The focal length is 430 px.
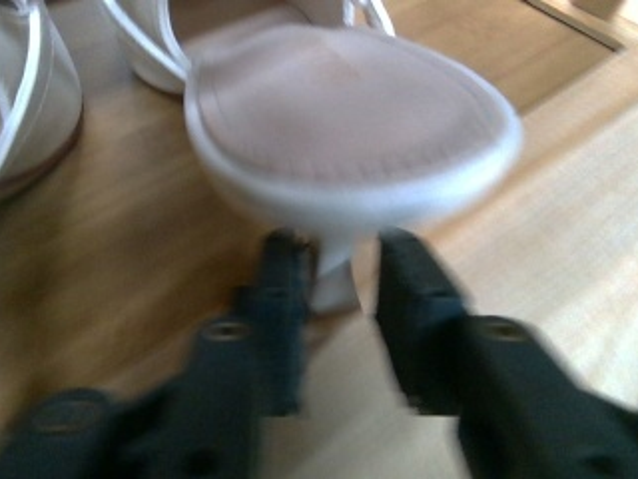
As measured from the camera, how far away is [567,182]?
0.162m

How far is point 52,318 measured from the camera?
0.120 metres

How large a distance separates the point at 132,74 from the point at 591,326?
0.189m

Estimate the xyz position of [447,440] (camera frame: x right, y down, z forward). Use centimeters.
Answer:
(3.3, 5.2, 11.4)

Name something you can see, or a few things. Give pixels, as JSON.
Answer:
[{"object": "sandal", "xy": [349, 128]}]

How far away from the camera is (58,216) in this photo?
0.138 metres

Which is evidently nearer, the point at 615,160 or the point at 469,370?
the point at 469,370

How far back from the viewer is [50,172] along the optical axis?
0.147 meters

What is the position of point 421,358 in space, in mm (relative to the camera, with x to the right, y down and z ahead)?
(18, 21, 78)

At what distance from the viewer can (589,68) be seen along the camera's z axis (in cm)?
18.9

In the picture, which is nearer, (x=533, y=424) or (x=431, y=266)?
(x=533, y=424)

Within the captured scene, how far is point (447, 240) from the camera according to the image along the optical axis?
0.146m

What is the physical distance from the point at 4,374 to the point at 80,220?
50 millimetres

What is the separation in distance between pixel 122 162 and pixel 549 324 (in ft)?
0.491

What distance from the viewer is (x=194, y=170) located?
0.151 m

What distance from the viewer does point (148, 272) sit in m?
0.129

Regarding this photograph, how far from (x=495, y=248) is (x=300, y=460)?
90 millimetres

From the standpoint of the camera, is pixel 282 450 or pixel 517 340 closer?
pixel 517 340
